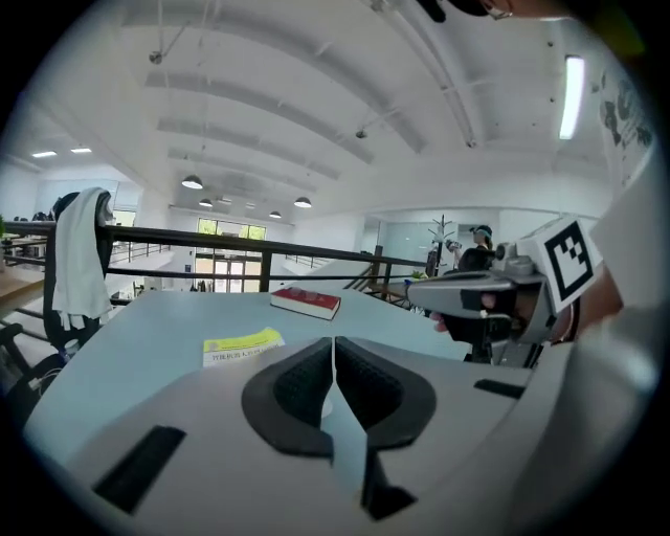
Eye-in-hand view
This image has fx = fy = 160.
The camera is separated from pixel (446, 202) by 2.89 metres.
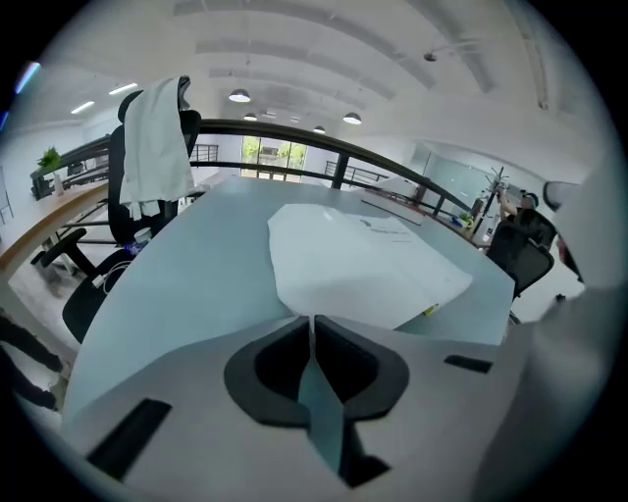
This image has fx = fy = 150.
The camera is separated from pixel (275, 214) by 0.30 metres.
